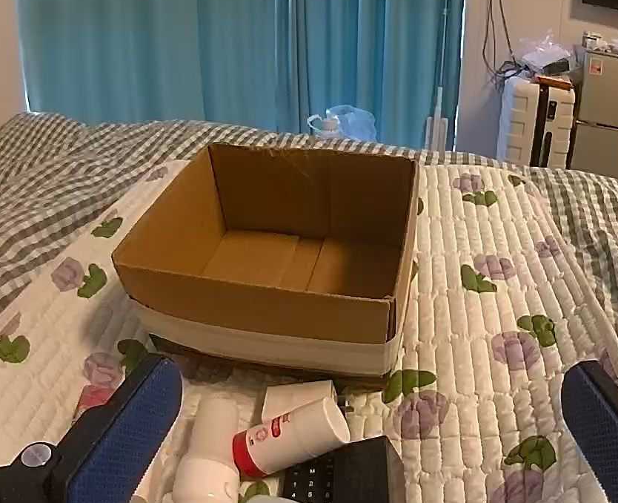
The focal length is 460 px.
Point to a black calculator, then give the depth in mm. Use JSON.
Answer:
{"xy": [310, 486], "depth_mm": 281}

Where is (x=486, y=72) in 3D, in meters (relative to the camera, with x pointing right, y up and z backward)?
(0.833, 0.859, -1.950)

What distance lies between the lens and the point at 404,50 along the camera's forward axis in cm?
209.7

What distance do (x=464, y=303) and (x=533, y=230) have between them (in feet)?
0.50

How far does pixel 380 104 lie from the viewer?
7.413 ft

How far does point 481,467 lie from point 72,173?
63.7 centimetres

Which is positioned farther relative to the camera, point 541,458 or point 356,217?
point 356,217

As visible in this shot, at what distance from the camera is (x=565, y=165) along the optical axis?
5.373 ft

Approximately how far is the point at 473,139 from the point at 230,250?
195.2 cm

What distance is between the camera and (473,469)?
272 millimetres

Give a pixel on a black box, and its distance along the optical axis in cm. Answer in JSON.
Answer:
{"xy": [367, 486], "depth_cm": 25.5}

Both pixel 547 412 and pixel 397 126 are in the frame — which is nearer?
pixel 547 412

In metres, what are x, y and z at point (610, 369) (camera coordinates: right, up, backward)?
(0.191, -0.080, -0.242)

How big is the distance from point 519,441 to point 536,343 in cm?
9.9

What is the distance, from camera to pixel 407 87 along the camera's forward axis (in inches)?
86.10

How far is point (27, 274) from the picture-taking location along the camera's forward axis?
1.250 feet

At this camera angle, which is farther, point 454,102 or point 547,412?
point 454,102

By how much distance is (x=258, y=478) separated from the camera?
11.68 inches

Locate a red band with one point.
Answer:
[246,455]

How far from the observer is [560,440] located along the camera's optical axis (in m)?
0.24
